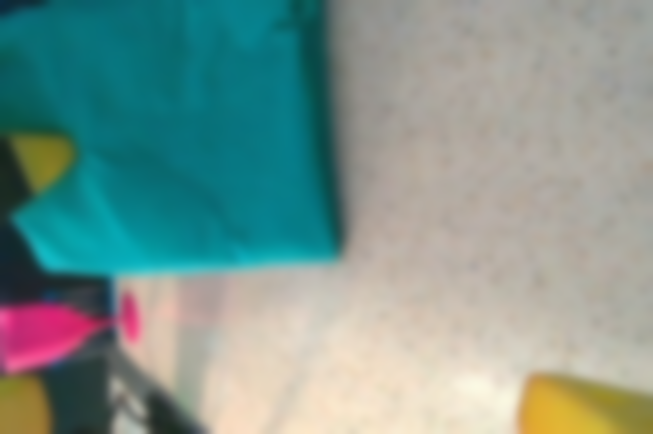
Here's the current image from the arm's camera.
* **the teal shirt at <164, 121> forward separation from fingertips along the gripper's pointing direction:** 22cm
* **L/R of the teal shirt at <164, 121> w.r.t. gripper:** left
